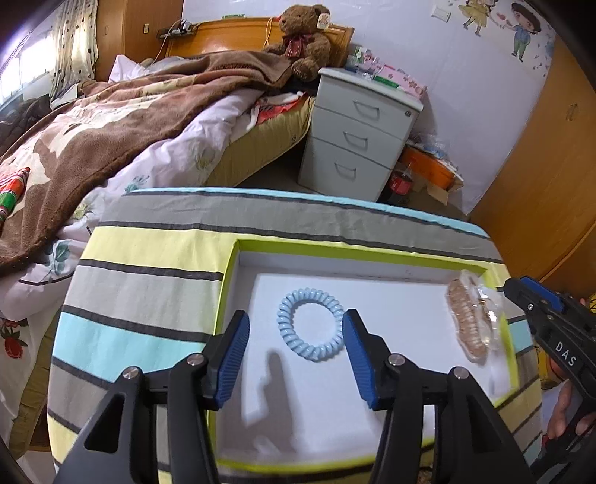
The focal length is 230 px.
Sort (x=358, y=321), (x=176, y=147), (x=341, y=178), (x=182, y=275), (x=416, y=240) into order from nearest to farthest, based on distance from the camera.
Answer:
(x=358, y=321), (x=182, y=275), (x=416, y=240), (x=176, y=147), (x=341, y=178)

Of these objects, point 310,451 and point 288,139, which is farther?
point 288,139

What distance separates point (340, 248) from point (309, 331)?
0.220 feet

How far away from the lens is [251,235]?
0.685 ft

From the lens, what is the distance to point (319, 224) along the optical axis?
0.230 meters

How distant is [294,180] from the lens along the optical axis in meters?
1.087

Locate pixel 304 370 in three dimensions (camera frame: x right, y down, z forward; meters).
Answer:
(0.006, 0.078, 0.144)

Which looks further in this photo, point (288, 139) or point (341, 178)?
point (341, 178)

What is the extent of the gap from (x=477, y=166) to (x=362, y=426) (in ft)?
4.714

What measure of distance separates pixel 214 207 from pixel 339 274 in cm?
13.9

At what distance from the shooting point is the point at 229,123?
1.623ft

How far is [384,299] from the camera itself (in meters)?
0.189

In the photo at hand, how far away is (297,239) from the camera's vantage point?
8.46 inches

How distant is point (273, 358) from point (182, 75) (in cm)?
114.7

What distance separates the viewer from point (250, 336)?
0.153 meters

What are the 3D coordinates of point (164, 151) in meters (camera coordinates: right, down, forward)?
(-0.254, -0.204, 0.359)

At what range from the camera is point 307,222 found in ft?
0.754
